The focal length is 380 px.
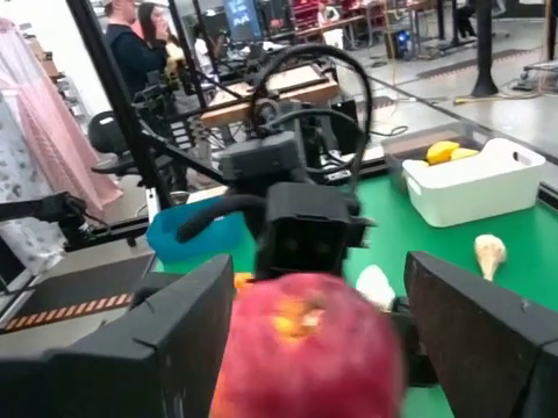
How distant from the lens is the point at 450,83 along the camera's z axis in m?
4.447

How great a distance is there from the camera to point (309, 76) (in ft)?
8.302

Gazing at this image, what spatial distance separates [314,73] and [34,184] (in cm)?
239.3

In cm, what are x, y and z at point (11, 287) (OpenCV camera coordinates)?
(-191.9, 56.2, 267.7)

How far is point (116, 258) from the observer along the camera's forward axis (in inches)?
109.99

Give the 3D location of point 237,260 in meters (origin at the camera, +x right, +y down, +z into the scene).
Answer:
(-0.078, 0.098, 0.720)

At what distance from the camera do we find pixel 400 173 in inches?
29.91

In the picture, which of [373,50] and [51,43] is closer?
[51,43]

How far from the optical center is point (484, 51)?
12.162ft

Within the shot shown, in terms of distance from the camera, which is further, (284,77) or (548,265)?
(284,77)

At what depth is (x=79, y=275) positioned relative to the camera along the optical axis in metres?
2.686

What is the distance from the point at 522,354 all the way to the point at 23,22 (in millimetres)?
4645

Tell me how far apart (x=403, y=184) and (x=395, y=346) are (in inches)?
25.88

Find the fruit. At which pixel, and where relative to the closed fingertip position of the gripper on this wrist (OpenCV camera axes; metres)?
(307, 341), offset (-0.001, 0.026, 0.014)

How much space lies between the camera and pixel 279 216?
214 mm

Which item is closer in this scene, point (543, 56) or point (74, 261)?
point (74, 261)

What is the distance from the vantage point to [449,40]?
564.4 centimetres

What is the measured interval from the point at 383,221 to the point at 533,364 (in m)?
0.674
